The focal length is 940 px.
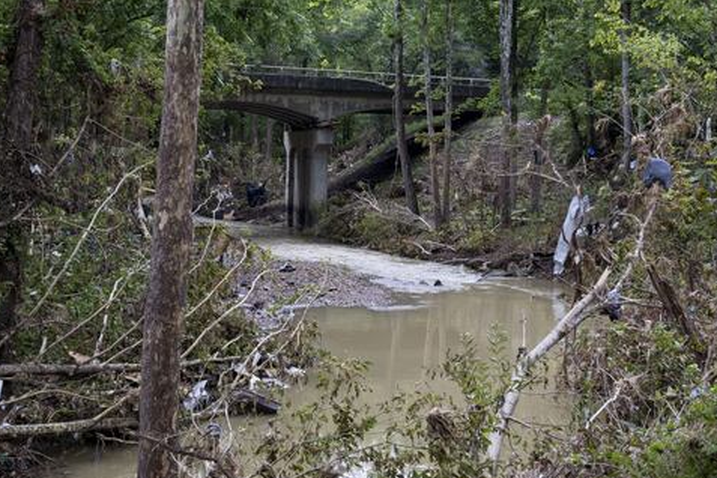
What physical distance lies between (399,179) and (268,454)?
33623 mm

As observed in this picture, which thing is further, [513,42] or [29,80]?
[513,42]

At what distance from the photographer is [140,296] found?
9.18 metres

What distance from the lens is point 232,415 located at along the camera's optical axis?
988cm

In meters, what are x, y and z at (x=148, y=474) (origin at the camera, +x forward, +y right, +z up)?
(5.11, -1.14, -1.26)

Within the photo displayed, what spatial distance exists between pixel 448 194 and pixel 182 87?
2453 centimetres

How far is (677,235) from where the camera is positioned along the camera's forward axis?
932cm

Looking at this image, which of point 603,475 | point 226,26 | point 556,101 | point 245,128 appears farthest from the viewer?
point 245,128

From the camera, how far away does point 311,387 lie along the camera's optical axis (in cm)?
1162

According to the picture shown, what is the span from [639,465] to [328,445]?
1.94 m

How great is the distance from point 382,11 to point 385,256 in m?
11.3

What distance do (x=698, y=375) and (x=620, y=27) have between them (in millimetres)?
13805

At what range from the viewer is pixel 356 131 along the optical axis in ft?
168

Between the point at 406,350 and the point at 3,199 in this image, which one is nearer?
the point at 3,199

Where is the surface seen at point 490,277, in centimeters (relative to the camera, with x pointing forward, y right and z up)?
(2367, 329, -94)

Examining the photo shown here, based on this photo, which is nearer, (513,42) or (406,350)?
(406,350)

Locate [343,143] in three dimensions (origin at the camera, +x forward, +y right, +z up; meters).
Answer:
(50.38, -0.81, 5.15)

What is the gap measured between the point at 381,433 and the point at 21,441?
3.44 m

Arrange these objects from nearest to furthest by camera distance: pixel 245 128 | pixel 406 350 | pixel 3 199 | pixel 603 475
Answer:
pixel 603 475
pixel 3 199
pixel 406 350
pixel 245 128

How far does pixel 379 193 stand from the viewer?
3975 cm

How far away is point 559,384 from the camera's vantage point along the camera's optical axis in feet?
28.6

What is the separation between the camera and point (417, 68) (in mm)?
38052

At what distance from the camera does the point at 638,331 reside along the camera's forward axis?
8.14 metres
